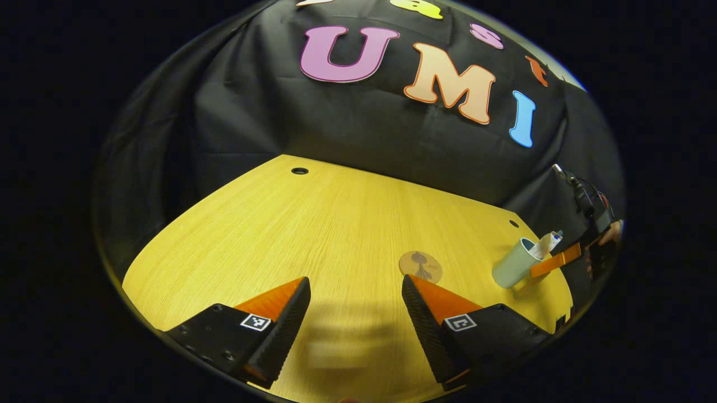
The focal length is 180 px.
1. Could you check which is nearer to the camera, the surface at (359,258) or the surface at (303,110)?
The surface at (359,258)
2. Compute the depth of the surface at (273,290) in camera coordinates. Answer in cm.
10.7 centimetres
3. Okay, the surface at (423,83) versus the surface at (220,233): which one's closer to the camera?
The surface at (220,233)
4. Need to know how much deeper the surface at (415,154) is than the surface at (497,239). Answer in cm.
15.8 centimetres
